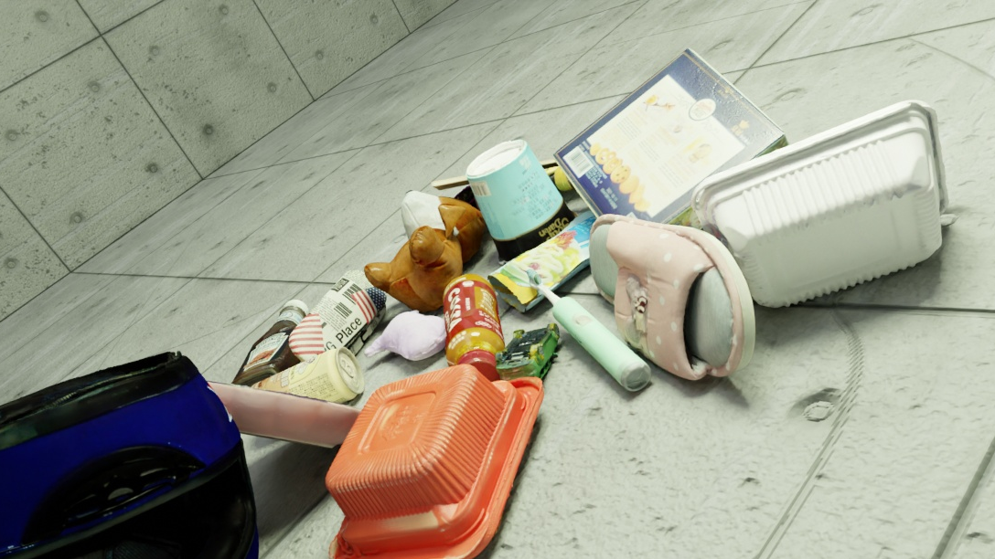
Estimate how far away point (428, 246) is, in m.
0.962
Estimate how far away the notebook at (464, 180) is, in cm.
108.7
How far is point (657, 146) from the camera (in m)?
0.826
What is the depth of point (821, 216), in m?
0.597
